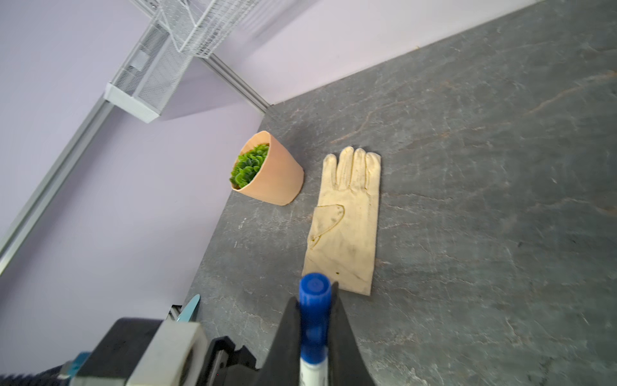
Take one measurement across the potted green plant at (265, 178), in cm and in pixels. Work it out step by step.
Real span ~ 11.9 cm
Opposite edges: (256, 199), (282, 145)
Span in pixels = sqrt((282 - 256)**2 + (199 - 145)**2) = 60 px
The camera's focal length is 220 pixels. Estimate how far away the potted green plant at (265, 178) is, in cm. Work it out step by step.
Distance = focal length * real span / span in pixels = 220 * 11.9 / 60 = 43.6 cm
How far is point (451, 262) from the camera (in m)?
0.262
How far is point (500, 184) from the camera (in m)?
0.261
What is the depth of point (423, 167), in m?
0.333
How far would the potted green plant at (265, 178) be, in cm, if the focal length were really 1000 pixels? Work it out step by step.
Distance = focal length * real span / span in pixels = 1000 * 11.9 / 60 = 198.3 cm
